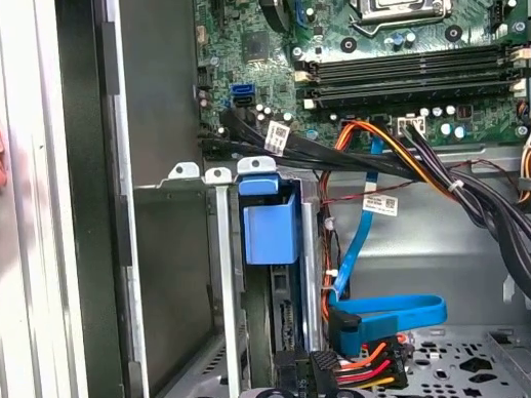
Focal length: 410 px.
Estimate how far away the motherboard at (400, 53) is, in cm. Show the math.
True span ≈ 24.0 cm
Edges: (198, 53), (529, 53)
Span in pixels = 529 − 198 = 331 px
Depth = focal length × true span / span in pixels = 410 × 24.0 / 331 = 29.7 cm
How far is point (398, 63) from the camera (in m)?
0.294
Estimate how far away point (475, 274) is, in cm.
31.8
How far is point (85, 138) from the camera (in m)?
0.177
